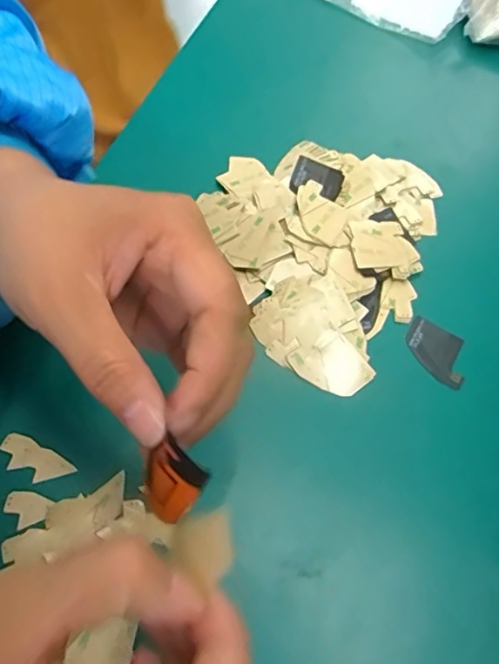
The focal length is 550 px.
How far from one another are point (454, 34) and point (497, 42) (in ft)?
0.113

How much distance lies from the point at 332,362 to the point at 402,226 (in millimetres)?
106

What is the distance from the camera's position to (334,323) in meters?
0.309

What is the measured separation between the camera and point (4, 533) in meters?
0.249

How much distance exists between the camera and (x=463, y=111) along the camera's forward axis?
41.6 cm

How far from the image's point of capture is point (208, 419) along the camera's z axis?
0.185m

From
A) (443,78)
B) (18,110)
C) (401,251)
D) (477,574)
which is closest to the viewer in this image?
(18,110)

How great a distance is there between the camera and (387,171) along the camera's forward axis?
1.205 feet

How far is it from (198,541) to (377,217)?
0.779 feet

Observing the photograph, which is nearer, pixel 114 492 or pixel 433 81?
pixel 114 492

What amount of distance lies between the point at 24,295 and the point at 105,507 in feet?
0.392

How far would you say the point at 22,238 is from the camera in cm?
19.5

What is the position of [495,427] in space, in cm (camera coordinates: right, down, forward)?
(12.8, 5.0, 29.1)

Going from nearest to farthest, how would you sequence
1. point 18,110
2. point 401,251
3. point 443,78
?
point 18,110 → point 401,251 → point 443,78

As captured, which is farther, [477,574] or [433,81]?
[433,81]

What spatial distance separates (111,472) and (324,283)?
6.11 inches

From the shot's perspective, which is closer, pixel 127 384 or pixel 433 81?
pixel 127 384

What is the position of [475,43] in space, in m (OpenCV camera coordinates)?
(0.175, -0.223, 0.431)

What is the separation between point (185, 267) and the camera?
18.3 cm

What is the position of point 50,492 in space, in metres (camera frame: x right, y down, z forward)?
(-0.096, 0.077, 0.260)

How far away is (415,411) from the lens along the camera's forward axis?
0.964 feet

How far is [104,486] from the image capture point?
0.861 ft

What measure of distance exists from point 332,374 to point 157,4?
88.5cm
